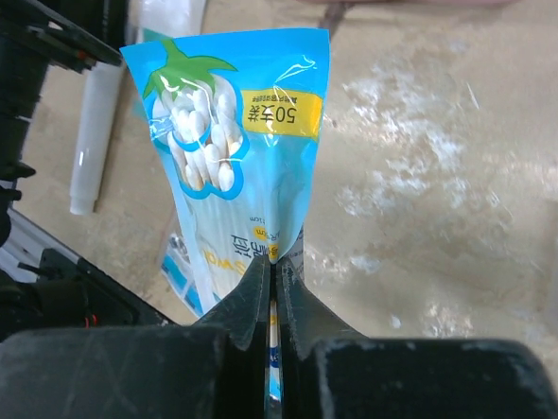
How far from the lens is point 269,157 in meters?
0.118

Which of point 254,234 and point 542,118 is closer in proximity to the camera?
point 254,234

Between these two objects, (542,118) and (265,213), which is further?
(542,118)

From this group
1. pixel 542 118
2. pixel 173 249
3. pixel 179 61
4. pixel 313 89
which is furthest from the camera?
pixel 173 249

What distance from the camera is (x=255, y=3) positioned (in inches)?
13.80

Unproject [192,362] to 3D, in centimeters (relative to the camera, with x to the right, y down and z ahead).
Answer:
(-0.8, 1.3, 3.2)

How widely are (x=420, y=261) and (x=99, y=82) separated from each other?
1.245ft

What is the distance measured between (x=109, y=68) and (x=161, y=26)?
0.079m

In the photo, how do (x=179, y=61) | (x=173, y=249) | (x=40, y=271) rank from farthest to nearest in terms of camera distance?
(x=40, y=271), (x=173, y=249), (x=179, y=61)

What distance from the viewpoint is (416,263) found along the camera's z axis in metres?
0.269

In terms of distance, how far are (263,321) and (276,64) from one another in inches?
2.92

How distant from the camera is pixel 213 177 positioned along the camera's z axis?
0.140 m

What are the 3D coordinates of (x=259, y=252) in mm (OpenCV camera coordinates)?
(-7, 16, 143)

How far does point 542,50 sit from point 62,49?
35.6 cm

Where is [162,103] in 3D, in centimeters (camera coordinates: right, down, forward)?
(-4.4, -4.0, 14.2)

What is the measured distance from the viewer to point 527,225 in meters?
0.236

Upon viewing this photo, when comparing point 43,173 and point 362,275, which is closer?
point 362,275

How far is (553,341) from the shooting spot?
22.6 cm

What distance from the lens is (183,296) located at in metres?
0.370

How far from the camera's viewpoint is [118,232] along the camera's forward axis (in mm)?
439

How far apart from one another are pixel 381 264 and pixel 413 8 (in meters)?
0.192

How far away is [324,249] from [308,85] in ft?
0.691

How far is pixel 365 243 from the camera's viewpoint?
0.950ft
